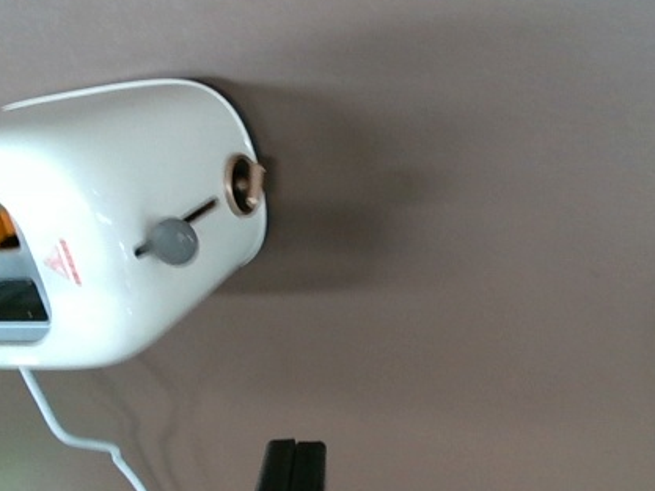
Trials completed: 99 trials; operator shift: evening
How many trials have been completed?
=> 99 trials have been completed.
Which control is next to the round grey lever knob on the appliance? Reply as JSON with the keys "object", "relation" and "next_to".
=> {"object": "brass-coloured dial", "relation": "next to", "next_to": "round grey lever knob"}
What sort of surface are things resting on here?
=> A plain greyish-brown surface
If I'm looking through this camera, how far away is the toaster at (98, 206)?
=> 27.6 centimeters
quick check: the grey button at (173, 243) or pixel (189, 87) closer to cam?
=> the grey button at (173, 243)
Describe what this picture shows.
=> A white toaster with a grey lever knob and a brass-coloured dial sits on a plain surface, with a pale cord beside it and a dark gripper tip at the bottom edge.
